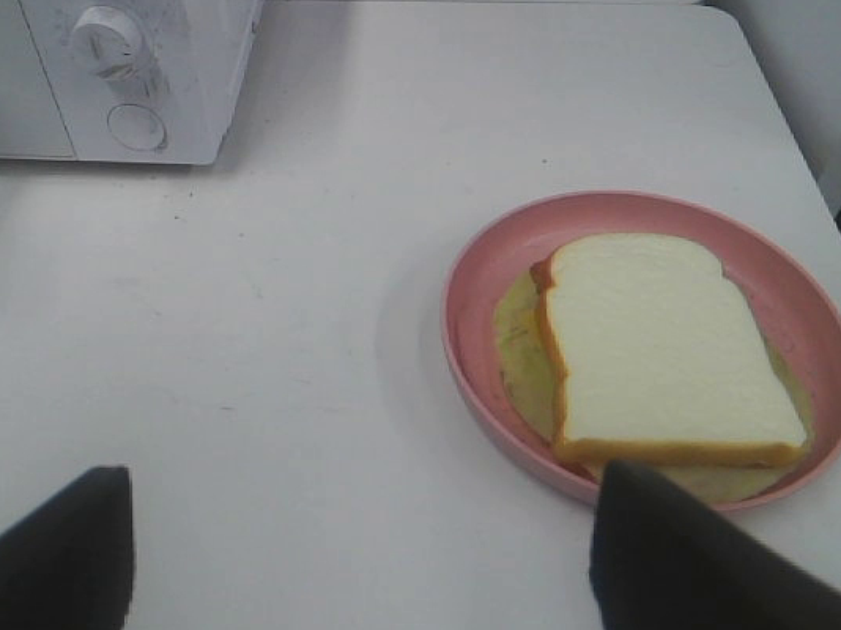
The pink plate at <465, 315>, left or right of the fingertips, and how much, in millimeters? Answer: 64 mm right or so.
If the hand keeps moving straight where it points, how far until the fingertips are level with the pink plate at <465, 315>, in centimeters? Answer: About 30.8 cm.
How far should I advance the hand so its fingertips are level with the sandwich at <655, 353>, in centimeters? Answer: It's 23.8 cm.
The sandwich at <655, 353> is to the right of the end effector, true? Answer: Yes
